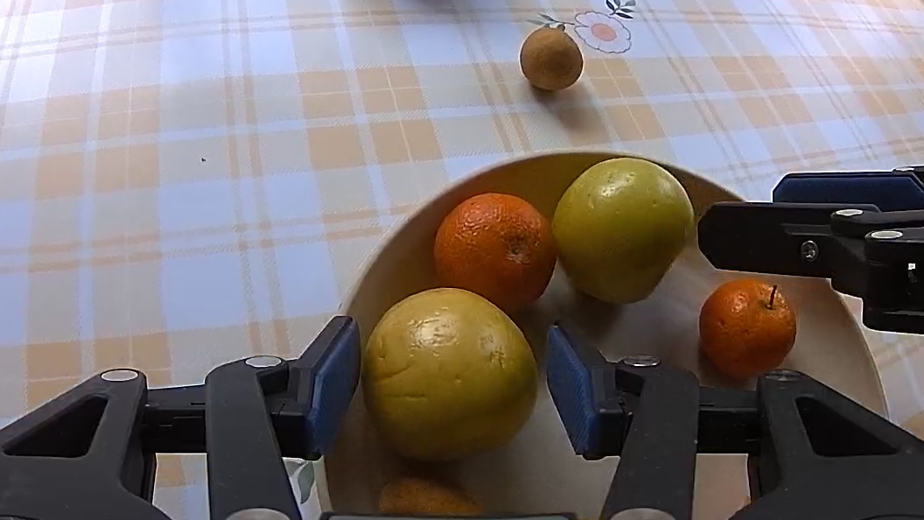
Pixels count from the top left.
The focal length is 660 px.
Do you know how wide the yellow-green fruit at (625, 220) is in inches?
1.5 in.
From this vantage point, how far off is the yellow-green fruit at (625, 220) in inches?
7.3 in.
